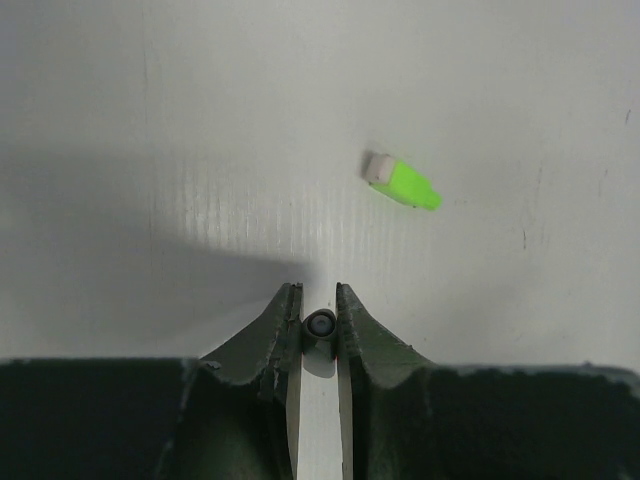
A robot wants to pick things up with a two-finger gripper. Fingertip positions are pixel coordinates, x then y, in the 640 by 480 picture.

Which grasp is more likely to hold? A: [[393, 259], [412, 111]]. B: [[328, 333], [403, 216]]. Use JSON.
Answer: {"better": "A", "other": "misses"}

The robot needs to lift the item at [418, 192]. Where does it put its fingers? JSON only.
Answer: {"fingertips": [[385, 225], [414, 150]]}

